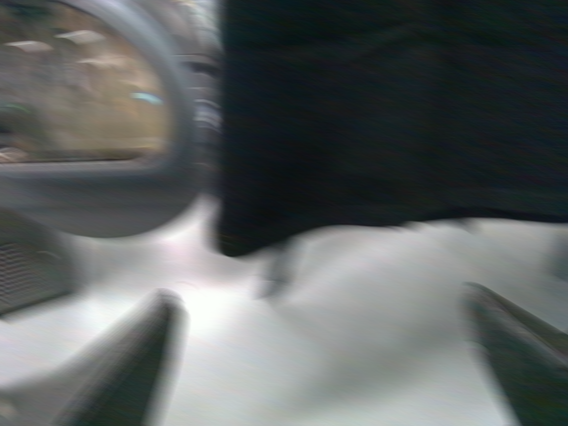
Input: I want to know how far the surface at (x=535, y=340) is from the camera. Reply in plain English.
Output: Along the camera's viewing axis, the surface at (x=535, y=340) is 75 mm out.
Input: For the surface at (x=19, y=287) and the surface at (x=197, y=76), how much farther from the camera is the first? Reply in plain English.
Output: The camera's distance to the surface at (x=19, y=287) is greater than its distance to the surface at (x=197, y=76) by 434 mm.
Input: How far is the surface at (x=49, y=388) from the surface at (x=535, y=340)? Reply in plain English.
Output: The 3D distance between the surface at (x=49, y=388) and the surface at (x=535, y=340) comes to 98 mm.
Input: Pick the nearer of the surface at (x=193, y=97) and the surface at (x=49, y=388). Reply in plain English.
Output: Comparing the surface at (x=193, y=97) and the surface at (x=49, y=388), the smaller distance from the camera belongs to the surface at (x=49, y=388).
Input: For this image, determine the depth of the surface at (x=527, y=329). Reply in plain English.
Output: The range from the camera to the surface at (x=527, y=329) is 78 mm.
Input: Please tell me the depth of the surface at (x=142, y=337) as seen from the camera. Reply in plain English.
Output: The surface at (x=142, y=337) sits 79 mm from the camera.
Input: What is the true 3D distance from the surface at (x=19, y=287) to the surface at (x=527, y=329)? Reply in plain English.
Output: A straight line from the surface at (x=19, y=287) to the surface at (x=527, y=329) would be 980 mm long.
